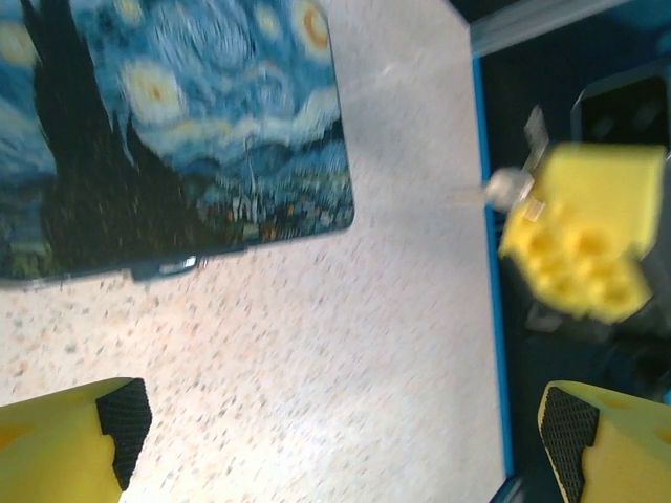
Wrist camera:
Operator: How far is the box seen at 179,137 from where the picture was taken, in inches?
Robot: It's roughly 6.0 inches from the lens.
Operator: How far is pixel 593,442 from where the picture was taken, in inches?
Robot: It's roughly 2.9 inches from the lens.
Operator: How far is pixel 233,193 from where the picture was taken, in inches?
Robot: It's roughly 6.6 inches from the lens.
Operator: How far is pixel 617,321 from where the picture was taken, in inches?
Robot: It's roughly 6.0 inches from the lens.
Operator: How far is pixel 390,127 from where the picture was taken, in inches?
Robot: It's roughly 16.8 inches from the lens.
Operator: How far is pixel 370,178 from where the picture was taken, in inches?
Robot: It's roughly 15.3 inches from the lens.
